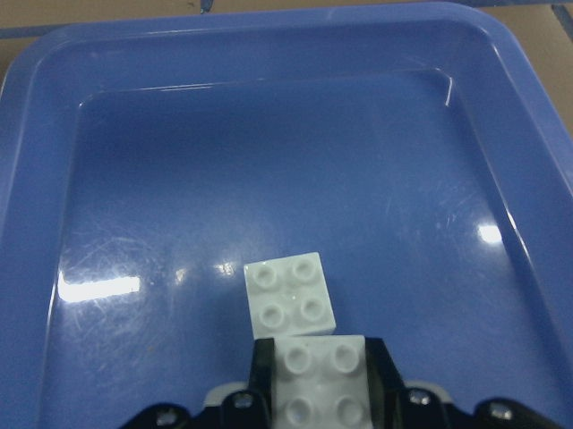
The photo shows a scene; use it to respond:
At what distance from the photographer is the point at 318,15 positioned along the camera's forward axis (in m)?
0.23

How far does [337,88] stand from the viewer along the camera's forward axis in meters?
0.25

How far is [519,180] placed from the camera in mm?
201

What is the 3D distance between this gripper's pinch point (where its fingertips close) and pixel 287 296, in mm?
28

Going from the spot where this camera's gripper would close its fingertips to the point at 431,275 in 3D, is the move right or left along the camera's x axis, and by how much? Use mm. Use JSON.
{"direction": "right", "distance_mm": 55}

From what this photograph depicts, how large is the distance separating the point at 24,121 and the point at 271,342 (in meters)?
0.16

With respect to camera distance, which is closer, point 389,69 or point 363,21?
point 363,21

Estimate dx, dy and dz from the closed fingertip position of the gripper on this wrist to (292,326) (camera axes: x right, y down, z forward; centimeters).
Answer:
(-1.0, -1.4, 0.2)

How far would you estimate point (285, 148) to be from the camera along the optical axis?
226mm

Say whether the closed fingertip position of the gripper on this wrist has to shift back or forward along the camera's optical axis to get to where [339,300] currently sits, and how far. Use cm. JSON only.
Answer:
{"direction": "forward", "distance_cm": 2.7}

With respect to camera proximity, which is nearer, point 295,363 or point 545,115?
point 295,363

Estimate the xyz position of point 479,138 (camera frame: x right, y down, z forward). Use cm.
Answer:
(10.5, -4.1, 22.8)

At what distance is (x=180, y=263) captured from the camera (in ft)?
0.64

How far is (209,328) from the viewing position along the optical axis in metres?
0.18

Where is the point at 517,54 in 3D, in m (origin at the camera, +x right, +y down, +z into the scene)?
(0.120, -0.084, 0.217)

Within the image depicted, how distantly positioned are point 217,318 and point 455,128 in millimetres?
165

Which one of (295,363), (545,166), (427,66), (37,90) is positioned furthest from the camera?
(427,66)

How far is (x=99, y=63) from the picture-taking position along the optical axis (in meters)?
0.23

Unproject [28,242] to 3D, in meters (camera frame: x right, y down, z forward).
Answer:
(-0.114, 0.012, 0.182)

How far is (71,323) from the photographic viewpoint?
0.18 metres

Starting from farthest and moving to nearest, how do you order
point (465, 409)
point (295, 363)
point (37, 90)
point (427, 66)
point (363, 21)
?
point (427, 66), point (363, 21), point (37, 90), point (465, 409), point (295, 363)

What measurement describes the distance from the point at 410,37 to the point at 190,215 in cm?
16.1

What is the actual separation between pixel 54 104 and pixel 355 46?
168 mm

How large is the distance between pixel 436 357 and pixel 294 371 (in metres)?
0.07

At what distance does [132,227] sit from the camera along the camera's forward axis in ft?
0.67

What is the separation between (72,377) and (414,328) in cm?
14.5

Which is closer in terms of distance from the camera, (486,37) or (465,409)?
(465,409)
